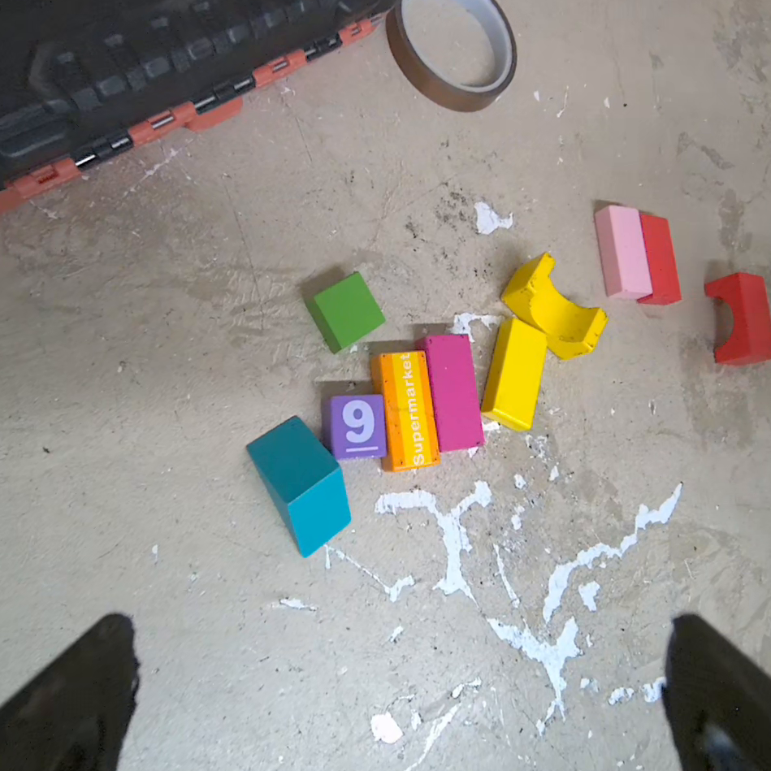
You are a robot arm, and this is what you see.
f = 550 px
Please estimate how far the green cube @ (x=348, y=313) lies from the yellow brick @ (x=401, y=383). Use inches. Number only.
2

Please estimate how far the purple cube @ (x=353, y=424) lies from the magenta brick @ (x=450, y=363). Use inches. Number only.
3

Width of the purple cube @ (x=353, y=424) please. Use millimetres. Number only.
31

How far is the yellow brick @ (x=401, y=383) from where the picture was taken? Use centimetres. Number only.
29

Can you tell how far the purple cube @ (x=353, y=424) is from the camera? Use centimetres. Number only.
28

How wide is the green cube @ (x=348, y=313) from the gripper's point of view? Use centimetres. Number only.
3

